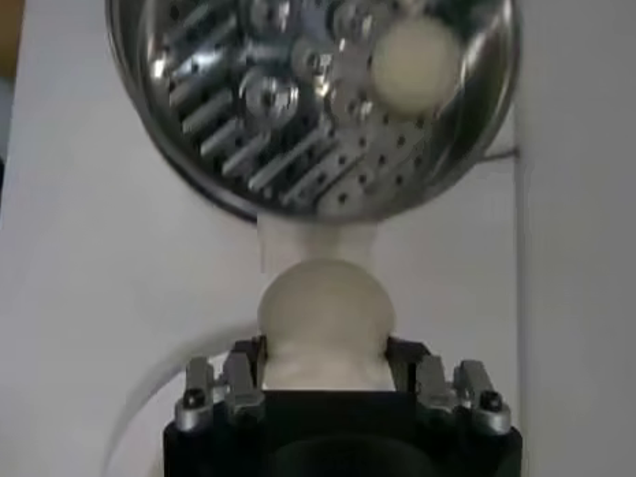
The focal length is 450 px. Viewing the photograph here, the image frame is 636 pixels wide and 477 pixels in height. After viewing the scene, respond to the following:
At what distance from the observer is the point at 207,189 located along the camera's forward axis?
0.298 meters

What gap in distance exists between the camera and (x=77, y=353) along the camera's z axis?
454 millimetres

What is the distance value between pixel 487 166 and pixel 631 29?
0.192 m

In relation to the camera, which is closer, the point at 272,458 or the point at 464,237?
the point at 272,458

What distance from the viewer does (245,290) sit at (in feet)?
1.614

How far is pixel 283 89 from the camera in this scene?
1.224 ft

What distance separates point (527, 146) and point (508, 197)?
2.62 inches

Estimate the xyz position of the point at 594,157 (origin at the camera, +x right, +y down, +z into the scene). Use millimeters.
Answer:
(283, -83, 464)

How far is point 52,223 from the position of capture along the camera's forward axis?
46.5 centimetres

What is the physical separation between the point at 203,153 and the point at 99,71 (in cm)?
23.7

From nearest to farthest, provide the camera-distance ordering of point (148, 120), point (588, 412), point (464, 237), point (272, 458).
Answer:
point (272, 458), point (148, 120), point (588, 412), point (464, 237)

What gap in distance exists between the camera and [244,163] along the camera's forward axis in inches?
14.24

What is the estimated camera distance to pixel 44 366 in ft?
1.466

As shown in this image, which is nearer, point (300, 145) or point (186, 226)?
point (300, 145)

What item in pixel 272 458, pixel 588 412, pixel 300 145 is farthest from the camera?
pixel 588 412

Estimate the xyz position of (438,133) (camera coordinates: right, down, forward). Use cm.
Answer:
(10.5, -9.2, 39.4)

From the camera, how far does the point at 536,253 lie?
540 mm

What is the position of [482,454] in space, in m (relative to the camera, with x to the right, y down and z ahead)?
(0.051, 0.067, 0.139)

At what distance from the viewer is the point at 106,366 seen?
45.7 cm

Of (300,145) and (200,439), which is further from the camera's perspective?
(300,145)

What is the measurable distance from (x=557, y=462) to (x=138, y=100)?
21.28 inches

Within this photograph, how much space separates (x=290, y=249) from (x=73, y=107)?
0.336 metres
